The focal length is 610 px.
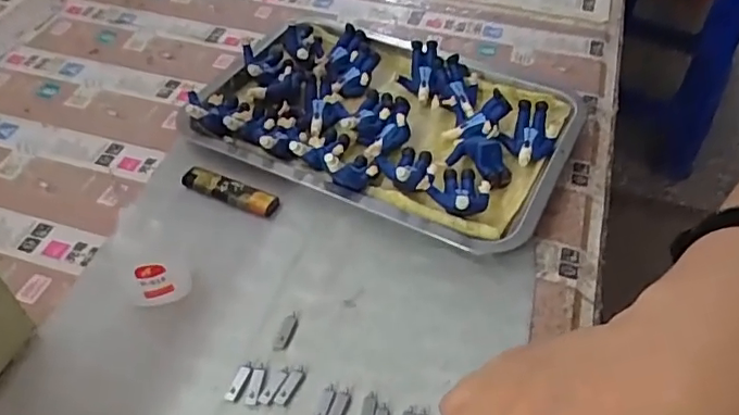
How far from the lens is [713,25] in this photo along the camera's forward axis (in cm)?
135.1

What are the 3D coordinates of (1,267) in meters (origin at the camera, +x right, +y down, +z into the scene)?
(-0.263, 0.043, 0.439)

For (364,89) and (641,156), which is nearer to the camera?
(364,89)

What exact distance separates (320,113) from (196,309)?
0.200 metres

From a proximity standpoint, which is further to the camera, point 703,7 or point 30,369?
point 703,7

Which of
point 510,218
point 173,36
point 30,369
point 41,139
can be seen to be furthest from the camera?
point 173,36

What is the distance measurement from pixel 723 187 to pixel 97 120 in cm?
139.6

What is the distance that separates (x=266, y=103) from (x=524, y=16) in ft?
0.971

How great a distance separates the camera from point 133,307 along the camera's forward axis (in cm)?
41.0

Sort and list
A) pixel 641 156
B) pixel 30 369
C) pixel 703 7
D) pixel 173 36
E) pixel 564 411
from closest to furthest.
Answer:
pixel 564 411 < pixel 30 369 < pixel 173 36 < pixel 641 156 < pixel 703 7

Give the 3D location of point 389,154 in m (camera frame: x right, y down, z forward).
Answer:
(0.016, -0.043, 0.498)

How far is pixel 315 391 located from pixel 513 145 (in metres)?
0.256

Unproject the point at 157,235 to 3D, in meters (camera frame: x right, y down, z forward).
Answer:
(-0.135, 0.018, 0.390)

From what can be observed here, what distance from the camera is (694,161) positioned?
1.470 meters

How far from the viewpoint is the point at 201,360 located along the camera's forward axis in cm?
39.1

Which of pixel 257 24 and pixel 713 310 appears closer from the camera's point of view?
pixel 713 310

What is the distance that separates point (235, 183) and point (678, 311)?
0.341m

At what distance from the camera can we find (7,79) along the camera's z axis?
59.0cm

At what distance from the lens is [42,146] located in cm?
52.6

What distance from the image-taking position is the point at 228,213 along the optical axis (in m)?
0.473

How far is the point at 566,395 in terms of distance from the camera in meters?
0.205

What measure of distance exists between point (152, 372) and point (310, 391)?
4.00 inches

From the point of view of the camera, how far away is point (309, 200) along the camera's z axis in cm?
47.8
